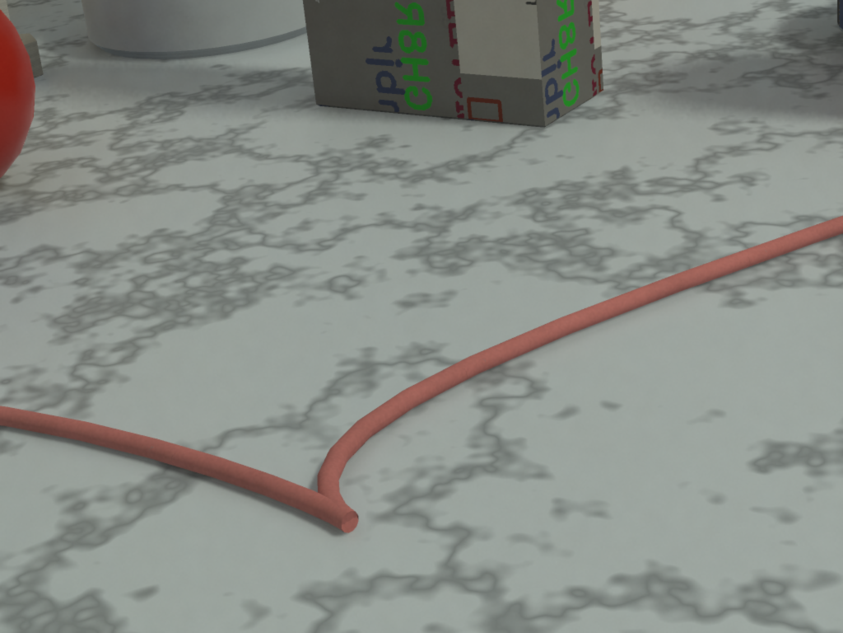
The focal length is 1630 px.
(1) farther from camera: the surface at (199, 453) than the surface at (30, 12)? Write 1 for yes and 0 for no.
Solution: 0
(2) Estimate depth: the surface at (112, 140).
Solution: 541 mm
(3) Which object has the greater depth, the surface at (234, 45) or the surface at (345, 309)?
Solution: the surface at (234, 45)
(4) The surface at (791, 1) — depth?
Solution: 621 mm
